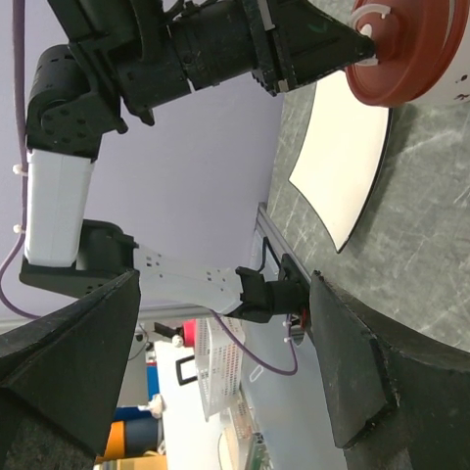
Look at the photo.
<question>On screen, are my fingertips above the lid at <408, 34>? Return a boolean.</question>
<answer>False.</answer>
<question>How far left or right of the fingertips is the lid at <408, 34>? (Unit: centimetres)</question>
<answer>That's 13.6 centimeters right.</answer>
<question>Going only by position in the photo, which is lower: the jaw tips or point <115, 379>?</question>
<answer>In the photo, point <115, 379> appears lower than the jaw tips.</answer>
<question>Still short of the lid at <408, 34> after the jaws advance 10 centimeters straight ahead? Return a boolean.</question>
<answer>True</answer>
